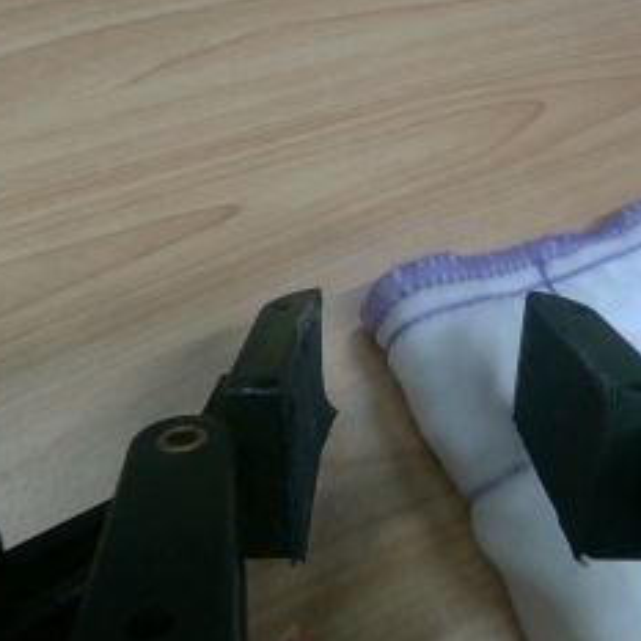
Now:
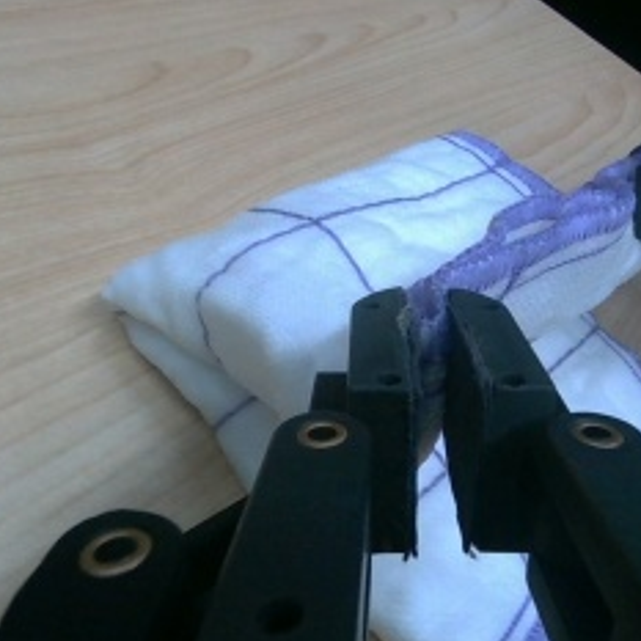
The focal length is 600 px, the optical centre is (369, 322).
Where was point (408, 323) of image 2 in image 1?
on the gripper
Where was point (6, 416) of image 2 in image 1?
out of view
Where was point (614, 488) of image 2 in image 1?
on the gripper
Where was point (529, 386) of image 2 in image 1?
on the gripper
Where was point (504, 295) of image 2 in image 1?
moved
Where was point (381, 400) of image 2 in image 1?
on the gripper
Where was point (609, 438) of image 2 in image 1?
on the gripper
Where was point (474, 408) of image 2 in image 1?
on the gripper
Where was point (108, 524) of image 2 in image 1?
on the gripper
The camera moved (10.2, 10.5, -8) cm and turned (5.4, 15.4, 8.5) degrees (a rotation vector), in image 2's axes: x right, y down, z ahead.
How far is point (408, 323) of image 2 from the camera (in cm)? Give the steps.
Match in image 1: it moves with the camera, so can't triangulate
Depth ≈ 9.7 cm
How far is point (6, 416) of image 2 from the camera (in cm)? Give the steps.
Match in image 1: out of view, so can't triangulate
Depth ≈ 13.9 cm
